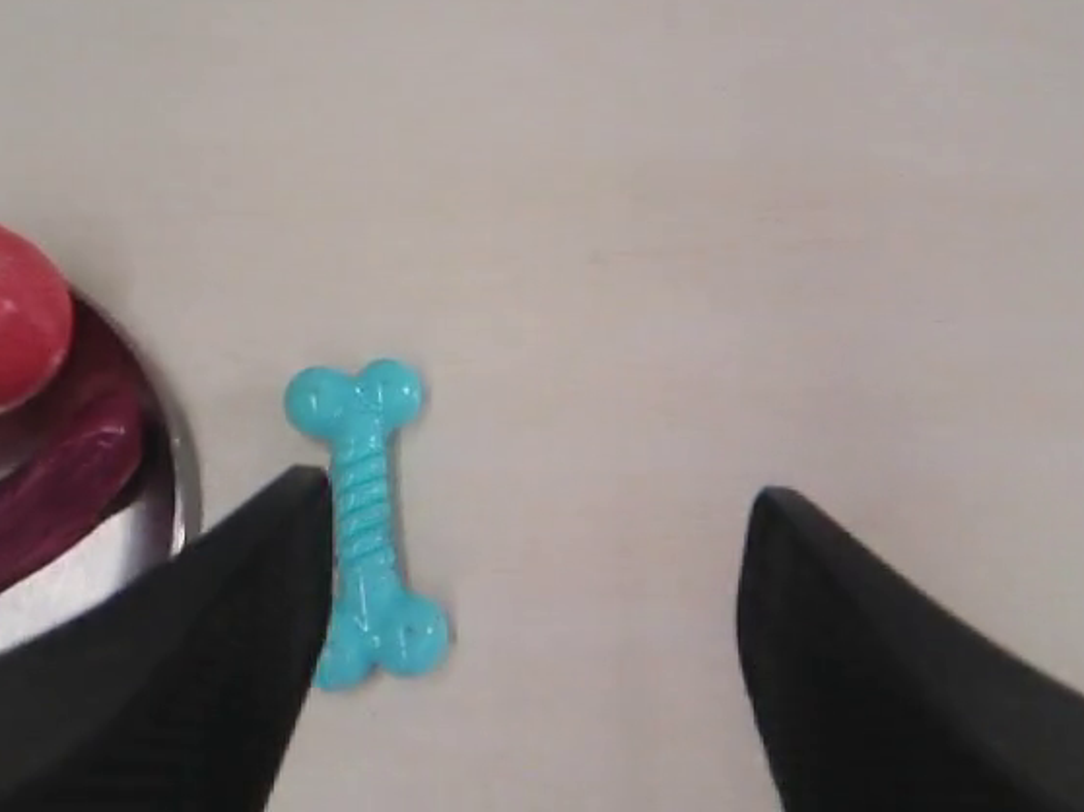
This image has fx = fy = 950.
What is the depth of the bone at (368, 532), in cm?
39.8
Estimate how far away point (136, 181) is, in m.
0.48
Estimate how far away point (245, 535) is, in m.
0.10
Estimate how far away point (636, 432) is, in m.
0.46
